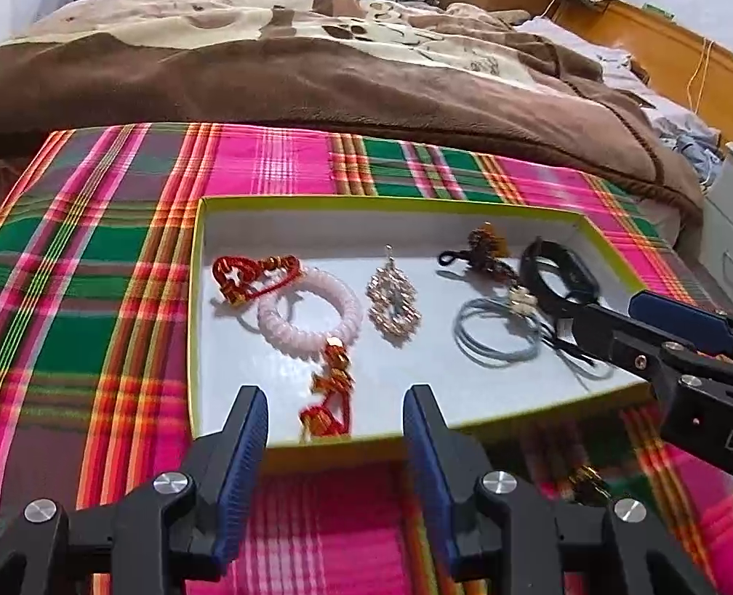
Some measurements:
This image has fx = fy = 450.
Operator: How far is the point at (145, 283) from where the picture was taken, in metres? Format: JSON
Robot: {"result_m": 0.222}
Operator: Compared with the point at (276, 350), is the point at (150, 92) closer to the camera? Format: JSON
Robot: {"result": false}
Operator: Depth estimate for the point at (138, 237), please. (Unit: metres) Format: JSON
Robot: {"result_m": 0.248}
